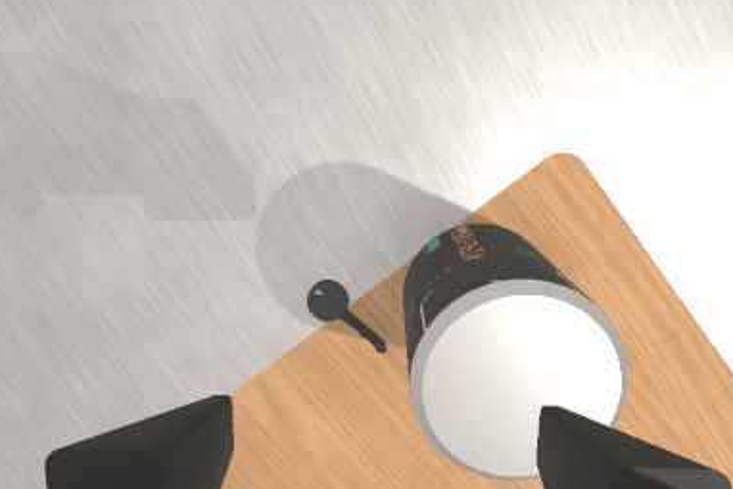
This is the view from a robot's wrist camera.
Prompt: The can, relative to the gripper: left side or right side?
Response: right

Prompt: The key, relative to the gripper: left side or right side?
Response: left

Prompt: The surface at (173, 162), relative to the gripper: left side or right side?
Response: left

